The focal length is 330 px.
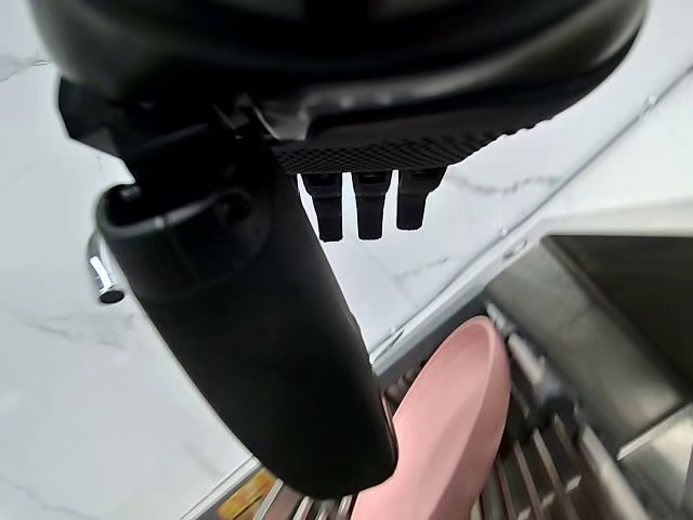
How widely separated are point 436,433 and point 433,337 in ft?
0.287

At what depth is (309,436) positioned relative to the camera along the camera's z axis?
0.068 metres

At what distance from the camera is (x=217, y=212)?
1.95 inches

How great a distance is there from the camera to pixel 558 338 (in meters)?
0.297

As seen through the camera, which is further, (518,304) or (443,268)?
(443,268)

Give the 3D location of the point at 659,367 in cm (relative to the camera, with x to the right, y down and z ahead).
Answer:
(25.8, 8.6, 27.1)

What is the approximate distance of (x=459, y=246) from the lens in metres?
0.461

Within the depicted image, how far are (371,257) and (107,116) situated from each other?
1.487 ft

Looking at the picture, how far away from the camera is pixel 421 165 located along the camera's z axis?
0.081m

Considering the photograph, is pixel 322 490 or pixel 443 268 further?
pixel 443 268

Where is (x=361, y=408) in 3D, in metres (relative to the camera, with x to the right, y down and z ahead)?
(0.002, 0.031, 0.071)

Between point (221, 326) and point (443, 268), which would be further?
point (443, 268)

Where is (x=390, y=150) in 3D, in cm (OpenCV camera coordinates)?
(0.8, -2.4, 6.9)

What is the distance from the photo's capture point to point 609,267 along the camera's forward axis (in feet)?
0.768

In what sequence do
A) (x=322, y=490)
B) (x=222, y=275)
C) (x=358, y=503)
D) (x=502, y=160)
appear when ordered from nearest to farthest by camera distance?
(x=222, y=275) → (x=322, y=490) → (x=358, y=503) → (x=502, y=160)

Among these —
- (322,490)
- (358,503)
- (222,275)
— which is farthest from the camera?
(358,503)

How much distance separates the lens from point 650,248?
18.1 cm

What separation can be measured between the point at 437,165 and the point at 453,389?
0.230 meters

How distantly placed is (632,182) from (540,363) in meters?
0.294

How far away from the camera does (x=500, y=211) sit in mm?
442

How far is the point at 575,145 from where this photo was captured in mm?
414

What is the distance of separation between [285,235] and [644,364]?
35.4 cm
